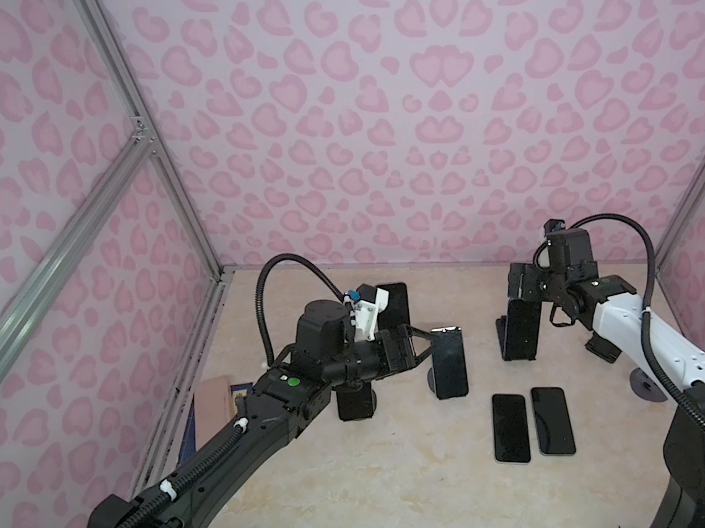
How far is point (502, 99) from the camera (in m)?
0.936
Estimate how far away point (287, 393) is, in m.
0.574
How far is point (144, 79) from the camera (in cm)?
88.6
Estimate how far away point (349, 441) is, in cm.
92.5
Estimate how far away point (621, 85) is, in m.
0.918
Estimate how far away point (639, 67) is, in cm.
89.5
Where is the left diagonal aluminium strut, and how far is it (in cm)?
(145, 139), 91.3 cm
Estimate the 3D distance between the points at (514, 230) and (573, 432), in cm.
52.2
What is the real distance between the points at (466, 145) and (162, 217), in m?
0.687
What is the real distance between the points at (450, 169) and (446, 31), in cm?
28.5
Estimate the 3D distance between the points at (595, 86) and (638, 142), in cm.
17.3
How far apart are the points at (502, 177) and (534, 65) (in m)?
0.246
